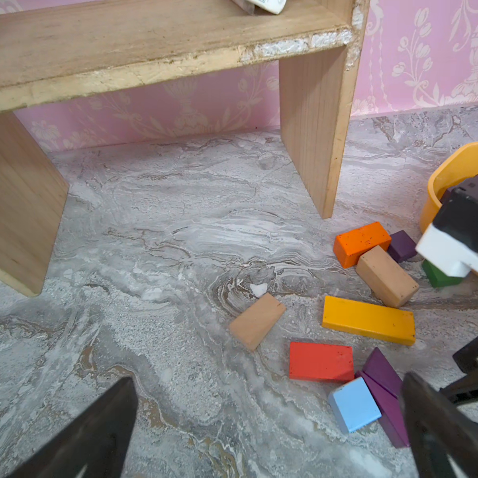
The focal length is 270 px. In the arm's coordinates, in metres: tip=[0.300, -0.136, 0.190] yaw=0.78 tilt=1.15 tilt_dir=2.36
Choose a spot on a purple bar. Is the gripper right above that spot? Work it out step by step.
Purple bar: at (392, 420)
Going straight down, the gripper lands at: (274, 435)
Error right in the picture ~ 0.095 m
Error up in the picture ~ 0.006 m
Picture right, in the arm's axes = (cos(yaw), sin(yaw)) = (cos(0.78), sin(0.78)) = (0.711, 0.703)
Picture up, in the arm's axes = (-sin(yaw), cos(yaw)) = (-0.703, 0.711)
Move = error right * picture right + error up * picture up = 0.095 * (0.711, 0.703) + 0.006 * (-0.703, 0.711) = (0.063, 0.071) m
New position = tip + move = (0.300, -0.136) + (0.063, 0.071) = (0.363, -0.065) m
Distance to move = sqrt(0.063**2 + 0.071**2) = 0.095 m
Lined up (within 0.02 m)? 0.095 >= 0.02, so no
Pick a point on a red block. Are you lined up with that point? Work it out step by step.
Red block: at (321, 362)
Going straight down, the gripper lands at: (274, 435)
Error right in the picture ~ 0.046 m
Error up in the picture ~ 0.052 m
Picture right, in the arm's axes = (cos(yaw), sin(yaw)) = (cos(0.78), sin(0.78)) = (0.711, 0.703)
Picture up, in the arm's axes = (-sin(yaw), cos(yaw)) = (-0.703, 0.711)
Move = error right * picture right + error up * picture up = 0.046 * (0.711, 0.703) + 0.052 * (-0.703, 0.711) = (-0.004, 0.069) m
New position = tip + move = (0.300, -0.136) + (-0.004, 0.069) = (0.296, -0.067) m
Distance to move = sqrt((-0.004)**2 + 0.069**2) = 0.069 m
Lined up (within 0.02 m)? 0.069 >= 0.02, so no
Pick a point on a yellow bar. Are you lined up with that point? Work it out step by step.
Yellow bar: at (379, 322)
Going straight down, the gripper lands at: (274, 435)
Error right in the picture ~ 0.109 m
Error up in the picture ~ 0.086 m
Picture right, in the arm's axes = (cos(yaw), sin(yaw)) = (cos(0.78), sin(0.78)) = (0.711, 0.703)
Picture up, in the arm's axes = (-sin(yaw), cos(yaw)) = (-0.703, 0.711)
Move = error right * picture right + error up * picture up = 0.109 * (0.711, 0.703) + 0.086 * (-0.703, 0.711) = (0.017, 0.138) m
New position = tip + move = (0.300, -0.136) + (0.017, 0.138) = (0.317, 0.002) m
Distance to move = sqrt(0.017**2 + 0.138**2) = 0.139 m
Lined up (within 0.02 m)? 0.139 >= 0.02, so no
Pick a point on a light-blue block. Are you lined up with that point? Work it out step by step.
Light-blue block: at (353, 404)
Going straight down, the gripper lands at: (274, 435)
Error right in the picture ~ 0.066 m
Error up in the picture ~ 0.018 m
Picture right, in the arm's axes = (cos(yaw), sin(yaw)) = (cos(0.78), sin(0.78)) = (0.711, 0.703)
Picture up, in the arm's axes = (-sin(yaw), cos(yaw)) = (-0.703, 0.711)
Move = error right * picture right + error up * picture up = 0.066 * (0.711, 0.703) + 0.018 * (-0.703, 0.711) = (0.034, 0.059) m
New position = tip + move = (0.300, -0.136) + (0.034, 0.059) = (0.334, -0.077) m
Distance to move = sqrt(0.034**2 + 0.059**2) = 0.068 m
Lined up (within 0.02 m)? 0.068 >= 0.02, so no
